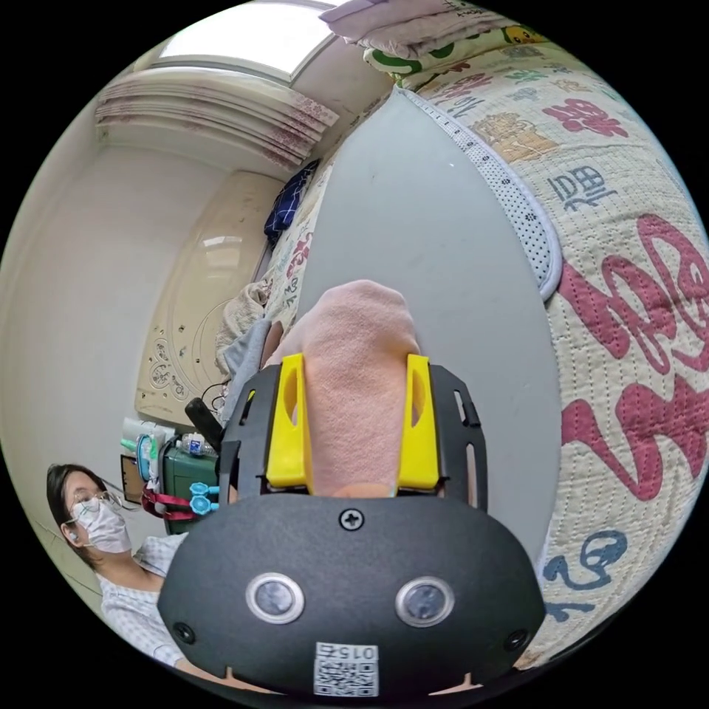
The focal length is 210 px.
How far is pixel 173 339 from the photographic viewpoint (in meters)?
1.256

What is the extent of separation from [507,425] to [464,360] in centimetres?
7.2

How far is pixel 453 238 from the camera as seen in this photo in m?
0.227

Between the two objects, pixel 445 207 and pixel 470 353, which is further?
pixel 445 207

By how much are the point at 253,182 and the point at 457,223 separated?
2.511 meters

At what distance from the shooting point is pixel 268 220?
1525mm

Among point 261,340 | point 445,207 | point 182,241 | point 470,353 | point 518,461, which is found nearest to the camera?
point 518,461

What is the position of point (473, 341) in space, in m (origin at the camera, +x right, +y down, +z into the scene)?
(0.117, -0.017, 0.180)

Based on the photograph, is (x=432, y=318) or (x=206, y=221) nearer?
(x=432, y=318)

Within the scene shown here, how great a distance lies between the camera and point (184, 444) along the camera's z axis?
104.1 centimetres

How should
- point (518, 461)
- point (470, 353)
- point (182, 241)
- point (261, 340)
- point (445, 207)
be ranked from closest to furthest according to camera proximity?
point (518, 461) → point (470, 353) → point (445, 207) → point (261, 340) → point (182, 241)

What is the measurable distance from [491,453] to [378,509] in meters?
0.149

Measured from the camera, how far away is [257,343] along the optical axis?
769 mm

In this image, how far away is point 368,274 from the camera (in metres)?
0.344

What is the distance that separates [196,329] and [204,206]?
1.268 m

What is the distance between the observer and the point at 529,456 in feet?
0.372

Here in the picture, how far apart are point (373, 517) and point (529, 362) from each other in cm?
17.3

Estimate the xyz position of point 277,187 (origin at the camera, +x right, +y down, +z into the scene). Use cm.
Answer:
(-80.3, -185.8, 172.9)

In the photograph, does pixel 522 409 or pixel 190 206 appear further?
pixel 190 206

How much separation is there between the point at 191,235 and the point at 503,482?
7.607 feet

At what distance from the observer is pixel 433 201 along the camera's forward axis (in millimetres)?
268

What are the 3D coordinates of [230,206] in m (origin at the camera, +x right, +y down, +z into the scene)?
(-1.187, -1.497, 1.510)

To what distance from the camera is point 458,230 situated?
223 mm
